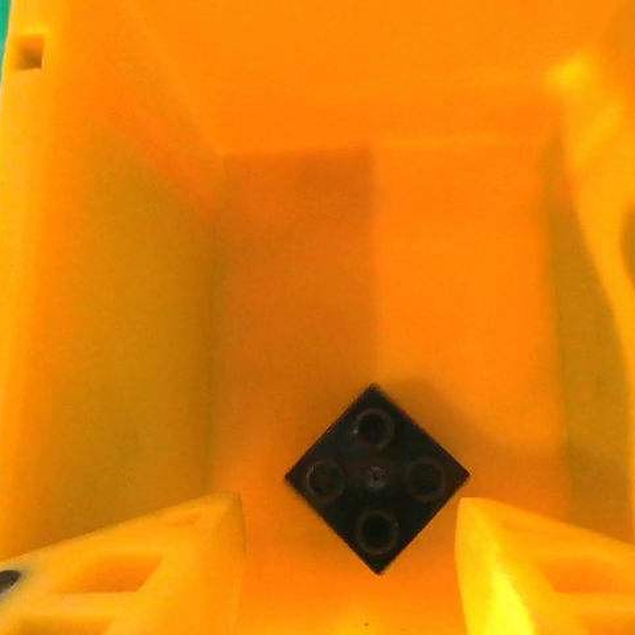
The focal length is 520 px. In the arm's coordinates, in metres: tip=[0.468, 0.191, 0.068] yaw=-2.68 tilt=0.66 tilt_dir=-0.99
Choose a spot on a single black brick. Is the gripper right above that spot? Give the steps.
Single black brick: pixel (375, 479)
Going straight down, the gripper lands at: (363, 503)
Offset right in the image ≈ 0.003 m
Offset up in the image ≈ 0.005 m
Image right, in the arm's axes = (cos(yaw), sin(yaw)) = (cos(-2.68), sin(-2.68)) = (-0.895, -0.445)
Image up, in the arm's axes = (-sin(yaw), cos(yaw)) = (0.445, -0.895)
Move = offset right * image right + offset up * image up = 0.003 * (-0.895, -0.445) + 0.005 * (0.445, -0.895) = (0.000, -0.006) m
Target = tip + move = (0.468, 0.191) + (0.000, -0.006) = (0.468, 0.185) m
Distance to move = sqrt(0.000^2 + (-0.006)^2) = 0.006 m
Lined up (within 0.02 m)? 0.006 < 0.02, so yes
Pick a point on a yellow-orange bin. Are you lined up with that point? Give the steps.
Yellow-orange bin: pixel (97, 265)
Going straight down, the gripper lands at: (363, 503)
Offset right in the image ≈ -0.045 m
Offset up in the image ≈ 0.045 m
Image right, in the arm's axes = (cos(yaw), sin(yaw)) = (cos(-2.68), sin(-2.68)) = (-0.895, -0.445)
Image up, in the arm's axes = (-sin(yaw), cos(yaw)) = (0.445, -0.895)
Move = offset right * image right + offset up * image up = -0.045 * (-0.895, -0.445) + 0.045 * (0.445, -0.895) = (0.060, -0.020) m
Target = tip + move = (0.468, 0.191) + (0.060, -0.020) = (0.528, 0.171) m
Distance to move = sqrt(0.060^2 + (-0.020)^2) = 0.063 m
Lined up (within 0.02 m)? 0.063 >= 0.02, so no
